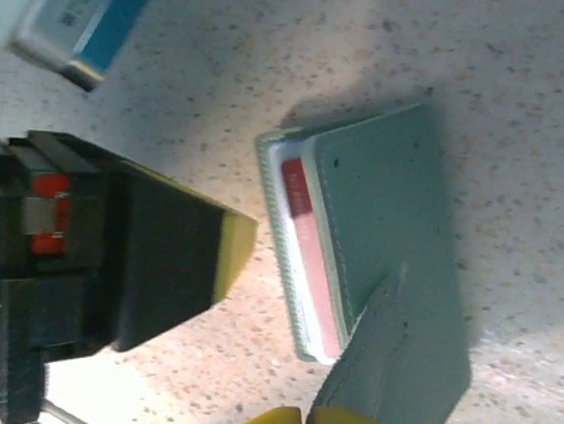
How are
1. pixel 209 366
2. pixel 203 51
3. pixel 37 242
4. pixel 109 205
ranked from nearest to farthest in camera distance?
pixel 37 242, pixel 109 205, pixel 203 51, pixel 209 366

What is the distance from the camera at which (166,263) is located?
0.563 feet

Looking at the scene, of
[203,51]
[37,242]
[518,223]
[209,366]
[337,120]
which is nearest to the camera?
[37,242]

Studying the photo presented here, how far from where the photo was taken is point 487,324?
0.673 ft

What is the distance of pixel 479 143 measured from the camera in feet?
0.640

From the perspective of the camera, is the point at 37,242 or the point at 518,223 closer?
the point at 37,242

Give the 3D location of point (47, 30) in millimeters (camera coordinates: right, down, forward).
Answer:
(-59, -46, 138)

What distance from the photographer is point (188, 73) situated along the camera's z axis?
244 millimetres

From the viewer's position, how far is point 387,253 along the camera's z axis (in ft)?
0.539

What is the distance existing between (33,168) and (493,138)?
0.152 m

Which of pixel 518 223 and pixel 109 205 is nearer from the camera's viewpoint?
pixel 109 205

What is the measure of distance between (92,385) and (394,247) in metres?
0.226

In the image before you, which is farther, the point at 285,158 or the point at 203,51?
the point at 203,51

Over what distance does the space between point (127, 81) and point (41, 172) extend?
138 mm

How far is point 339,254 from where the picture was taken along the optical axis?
0.145m

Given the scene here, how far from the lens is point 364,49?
0.207m

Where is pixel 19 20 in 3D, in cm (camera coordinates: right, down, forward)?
(-6.5, -4.7, 13.5)

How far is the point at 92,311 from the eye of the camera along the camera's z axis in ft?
0.562

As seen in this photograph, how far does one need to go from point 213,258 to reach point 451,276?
91mm

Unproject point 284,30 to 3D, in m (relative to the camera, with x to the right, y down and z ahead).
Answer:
(0.001, -0.074, 0.220)

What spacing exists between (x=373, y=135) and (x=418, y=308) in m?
0.061

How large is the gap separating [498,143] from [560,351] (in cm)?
8.3

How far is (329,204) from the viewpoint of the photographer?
14.4 centimetres
